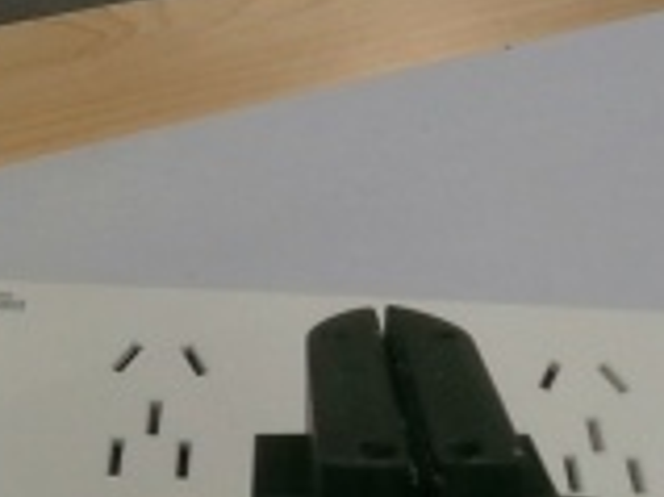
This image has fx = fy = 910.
How far off is the point at 31,56 from whoever took this picture (centimetres)? A rough figure will do. Spell it out. Answer: thirty-two centimetres
What is the depth value of the power strip seen at 235,386 (centimetres)? A rough figure will do. Spell it out. Answer: eighteen centimetres
What is the distance between the camera and the point at 235,265 (centimetres)? A rough figure will do. Spell it out. Answer: twenty-four centimetres
depth of the point at 261,248
I need it in centimetres. A rough figure will do. Spell it out. Answer: twenty-four centimetres
Which one is less deep in the scene, the point at 281,394 or the point at 382,43? Answer: the point at 281,394
i need the depth for the point at 340,461
I need it in centimetres. A rough figure will do. Spell it out. Answer: eight centimetres
please estimate depth for the point at 286,256
I need it in centimetres. A rough figure will do. Spell it out. Answer: twenty-four centimetres
